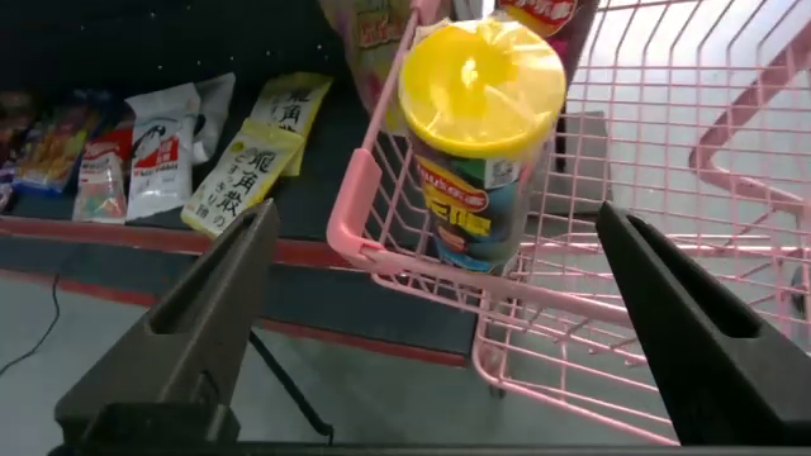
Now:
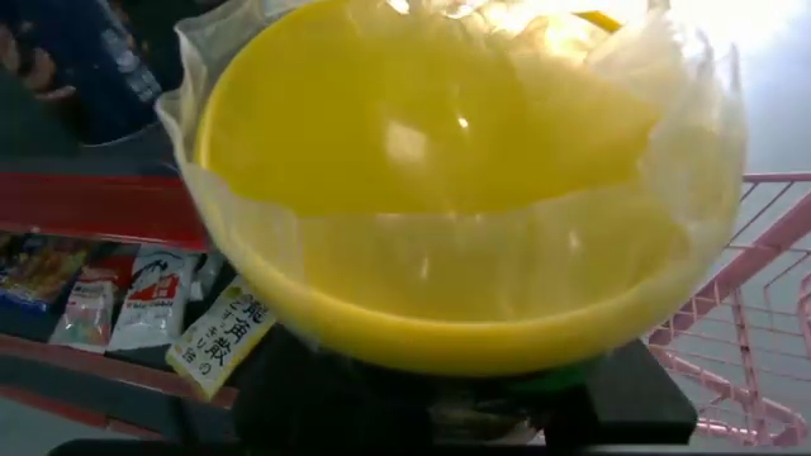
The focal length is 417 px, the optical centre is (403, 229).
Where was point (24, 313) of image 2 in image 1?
[43, 197]
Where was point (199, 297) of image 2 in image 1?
[203, 158]
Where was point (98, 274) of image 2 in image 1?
[100, 149]
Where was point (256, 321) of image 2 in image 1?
[263, 170]
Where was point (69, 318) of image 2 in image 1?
[84, 195]
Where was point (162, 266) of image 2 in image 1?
[161, 131]
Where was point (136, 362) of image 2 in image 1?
[154, 226]
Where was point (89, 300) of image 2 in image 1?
[98, 176]
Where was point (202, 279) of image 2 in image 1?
[203, 140]
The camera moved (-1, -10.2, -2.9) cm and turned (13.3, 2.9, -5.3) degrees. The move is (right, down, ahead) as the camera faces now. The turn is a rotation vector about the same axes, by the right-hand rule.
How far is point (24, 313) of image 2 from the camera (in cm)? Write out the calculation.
In image 1: (43, 197)
Lens distortion: small
With the camera's turn undone = (43, 197) rotated by (-13.3, -2.9, 5.3) degrees = (5, 259)
Shift in y = 259 - 313 = -54 px
Pixels from centre = 259 - 229 = 30 px
Depth = (focal length · move down - pixels from centre · move ahead) / shift = (417 · (-10.2) - 30 · (-2.9)) / (-54) = (-4253.4 - (-87)) / (-54) = -4166.4 / (-54) = 77.2 cm
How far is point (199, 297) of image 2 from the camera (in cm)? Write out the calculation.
In image 1: (203, 158)
Lens distortion: small
With the camera's turn undone = (203, 158) rotated by (-13.3, -2.9, 5.3) degrees = (183, 236)
Shift in y = 236 - 297 = -61 px
Pixels from centre = 236 - 229 = 7 px
Depth = (focal length · move down - pixels from centre · move ahead) / shift = (417 · (-10.2) - 7 · (-2.9)) / (-61) = (-4253.4 - (-20.3)) / (-61) = -4233.1 / (-61) = 69.4 cm
